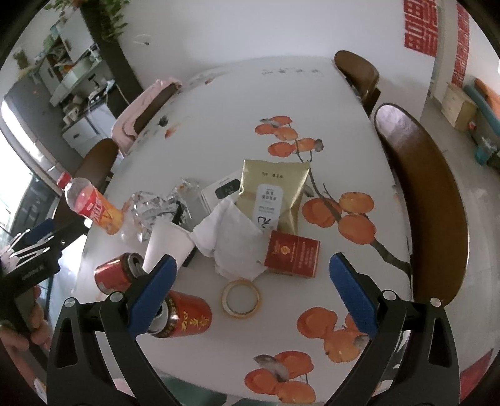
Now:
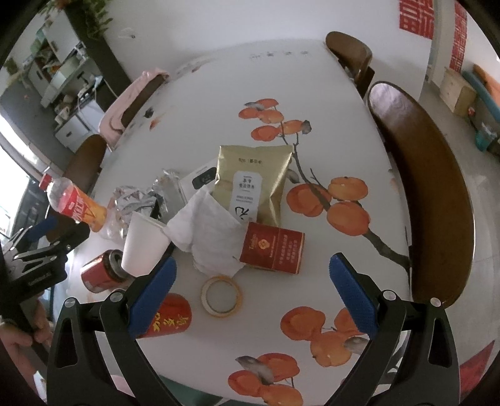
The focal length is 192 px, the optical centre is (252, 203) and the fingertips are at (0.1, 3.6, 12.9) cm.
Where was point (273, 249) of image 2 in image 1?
[293, 254]
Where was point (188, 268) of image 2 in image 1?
[209, 272]
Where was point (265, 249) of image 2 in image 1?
[286, 254]
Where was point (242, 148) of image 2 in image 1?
[264, 163]
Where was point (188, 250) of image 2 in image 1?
[211, 255]
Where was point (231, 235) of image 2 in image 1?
[253, 242]
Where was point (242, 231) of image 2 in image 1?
[264, 239]
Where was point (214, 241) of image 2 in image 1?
[236, 247]
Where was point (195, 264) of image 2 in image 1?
[216, 268]
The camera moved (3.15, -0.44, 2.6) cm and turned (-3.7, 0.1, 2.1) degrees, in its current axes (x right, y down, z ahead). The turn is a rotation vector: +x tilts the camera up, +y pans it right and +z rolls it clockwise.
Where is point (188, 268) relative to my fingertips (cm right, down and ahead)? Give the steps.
Same point in image 1: (209, 272)
Lens distortion: too large to triangulate
Estimated depth ~ 27.2 cm
Right of the camera ~ -9.8 cm
Down from the camera ~ 9.9 cm
From the fingertips = (right, down, depth) - fingertips = (-9.8, 9.9, 27.2) - (0.1, 3.6, 12.9) = (-9.9, 6.3, 14.3) cm
Would closing now pinch that exact spot? no
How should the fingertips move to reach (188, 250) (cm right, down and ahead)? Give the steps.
Same point in image 1: (211, 255)
Lens distortion: too large to triangulate
Estimated depth ~ 27.1 cm
Right of the camera ~ -9.5 cm
Down from the camera ~ 7.0 cm
From the fingertips = (right, down, depth) - fingertips = (-9.5, 7.0, 27.1) - (0.1, 3.6, 12.9) = (-9.6, 3.4, 14.2) cm
Would closing now pinch that exact spot? no
